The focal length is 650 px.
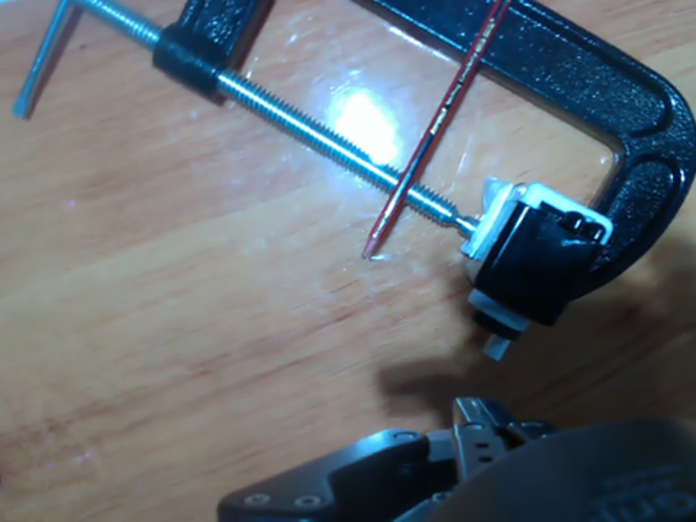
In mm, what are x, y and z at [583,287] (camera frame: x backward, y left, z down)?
(-369, -134, 15)

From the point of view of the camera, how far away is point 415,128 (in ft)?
1.272

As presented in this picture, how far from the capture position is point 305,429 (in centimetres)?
41.0

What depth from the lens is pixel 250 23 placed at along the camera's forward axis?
0.379m

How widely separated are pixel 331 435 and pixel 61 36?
11.47 inches

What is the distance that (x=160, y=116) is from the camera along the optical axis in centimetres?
39.9

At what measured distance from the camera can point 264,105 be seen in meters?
0.372

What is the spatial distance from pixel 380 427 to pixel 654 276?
18.7 centimetres

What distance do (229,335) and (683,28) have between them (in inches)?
12.66

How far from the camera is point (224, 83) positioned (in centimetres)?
37.2

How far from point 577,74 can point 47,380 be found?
0.370 m

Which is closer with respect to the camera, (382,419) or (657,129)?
(657,129)

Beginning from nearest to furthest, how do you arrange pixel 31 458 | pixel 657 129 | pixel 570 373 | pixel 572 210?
pixel 572 210
pixel 657 129
pixel 570 373
pixel 31 458

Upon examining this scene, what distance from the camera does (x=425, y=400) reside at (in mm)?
402

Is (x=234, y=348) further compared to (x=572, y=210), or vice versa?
(x=234, y=348)

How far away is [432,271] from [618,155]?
4.91 inches

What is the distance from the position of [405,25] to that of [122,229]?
20.9 centimetres

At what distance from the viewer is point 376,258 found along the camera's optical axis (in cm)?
39.7

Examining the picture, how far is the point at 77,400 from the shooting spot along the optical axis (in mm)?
421

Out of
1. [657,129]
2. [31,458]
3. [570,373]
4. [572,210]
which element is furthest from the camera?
[31,458]

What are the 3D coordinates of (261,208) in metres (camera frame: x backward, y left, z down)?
(-0.399, 0.052, -0.032)

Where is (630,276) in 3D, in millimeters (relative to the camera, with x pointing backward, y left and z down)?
(-385, -167, 9)

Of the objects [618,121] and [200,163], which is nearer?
[618,121]
